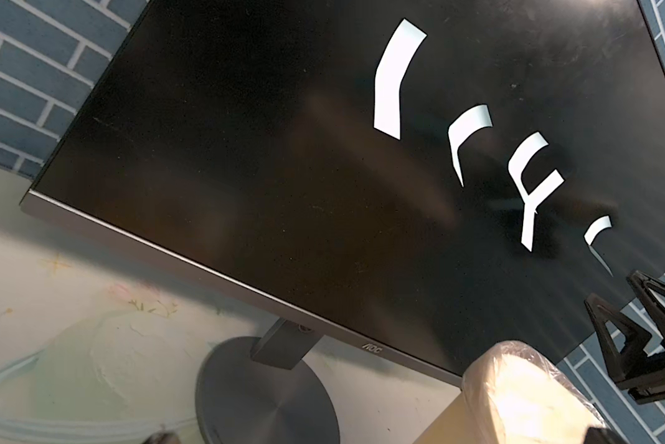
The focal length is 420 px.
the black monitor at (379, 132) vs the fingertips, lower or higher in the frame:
higher
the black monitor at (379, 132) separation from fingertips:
8.7 inches
